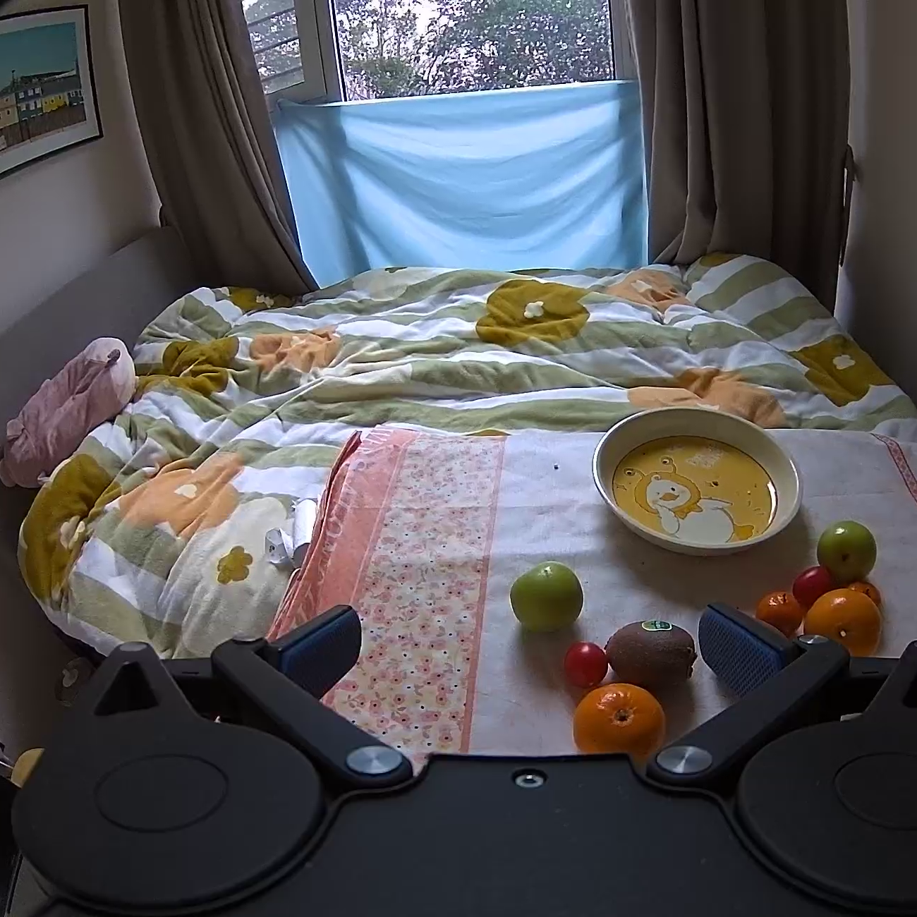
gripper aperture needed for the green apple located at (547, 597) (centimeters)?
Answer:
5.2 centimeters.
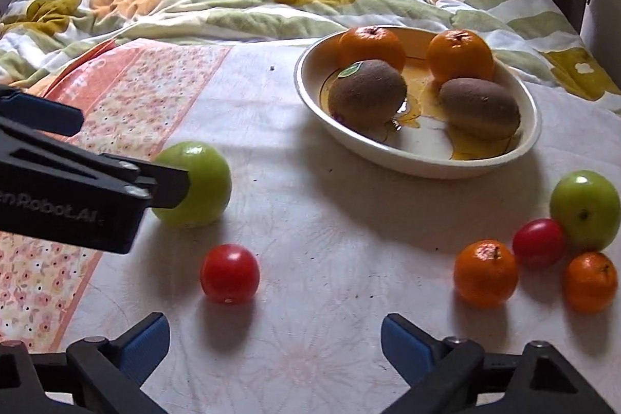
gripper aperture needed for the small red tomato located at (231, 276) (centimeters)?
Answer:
3.0 centimeters.
